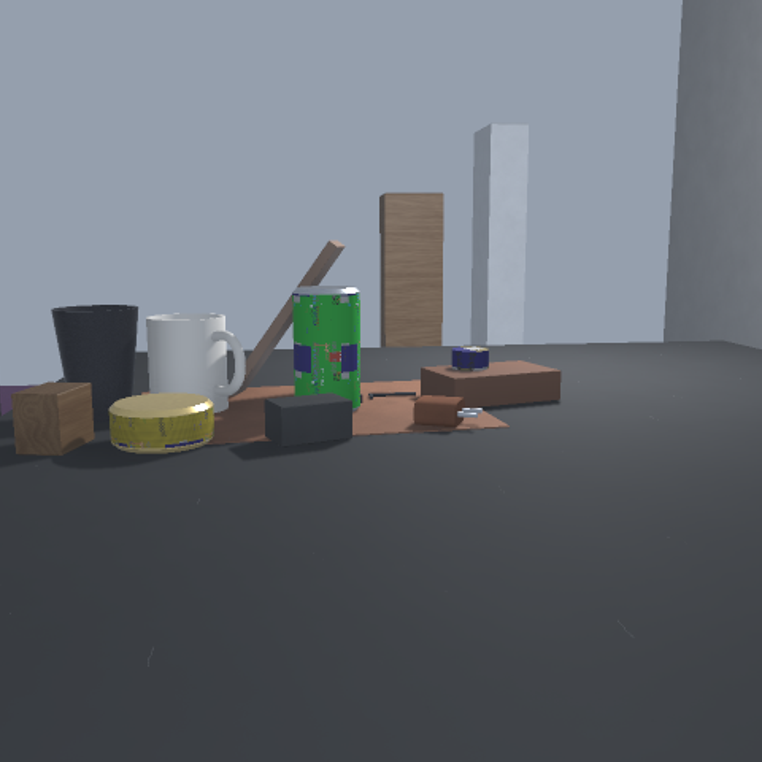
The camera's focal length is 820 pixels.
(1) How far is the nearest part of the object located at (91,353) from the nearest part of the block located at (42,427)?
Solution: 2.1 inches
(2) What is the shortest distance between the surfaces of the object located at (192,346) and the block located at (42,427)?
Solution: 3.9 inches
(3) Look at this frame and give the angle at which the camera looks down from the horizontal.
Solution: 10°
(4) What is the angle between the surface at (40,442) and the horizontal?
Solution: 90°
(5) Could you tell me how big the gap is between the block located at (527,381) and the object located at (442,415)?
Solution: 1.8 inches
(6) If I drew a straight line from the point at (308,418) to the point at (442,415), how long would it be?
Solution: 5.1 inches
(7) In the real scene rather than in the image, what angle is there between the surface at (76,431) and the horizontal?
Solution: 90°
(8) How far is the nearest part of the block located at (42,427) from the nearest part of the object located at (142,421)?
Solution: 0.9 inches
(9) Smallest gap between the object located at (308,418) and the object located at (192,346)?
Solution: 3.5 inches
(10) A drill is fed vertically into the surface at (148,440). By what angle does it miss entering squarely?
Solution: 89°
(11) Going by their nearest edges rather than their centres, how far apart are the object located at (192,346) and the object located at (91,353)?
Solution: 0.4 inches
